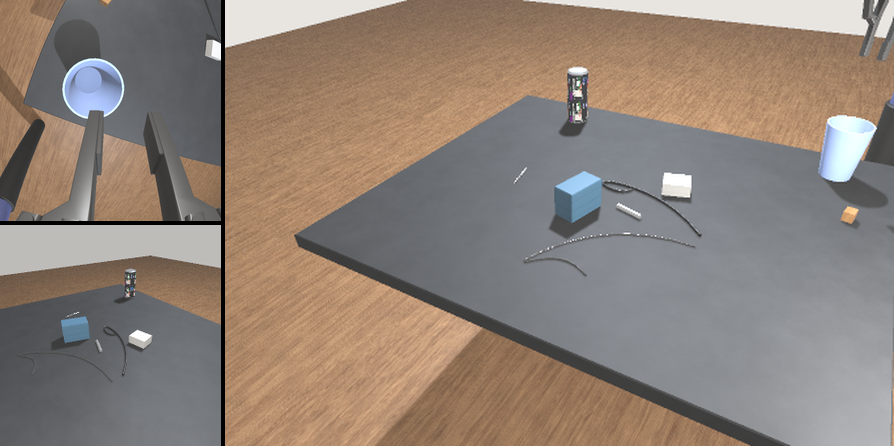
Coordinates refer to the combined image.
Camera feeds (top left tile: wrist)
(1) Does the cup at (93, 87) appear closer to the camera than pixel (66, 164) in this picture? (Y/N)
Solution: Y.
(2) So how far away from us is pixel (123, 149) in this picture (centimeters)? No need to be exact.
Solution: 118 cm.
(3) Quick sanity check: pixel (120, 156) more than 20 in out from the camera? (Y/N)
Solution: Y.
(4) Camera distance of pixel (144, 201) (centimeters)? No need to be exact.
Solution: 146 cm.
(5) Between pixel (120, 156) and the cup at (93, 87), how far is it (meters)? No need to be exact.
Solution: 0.97 m.
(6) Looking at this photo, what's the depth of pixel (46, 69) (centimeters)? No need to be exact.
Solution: 30 cm.
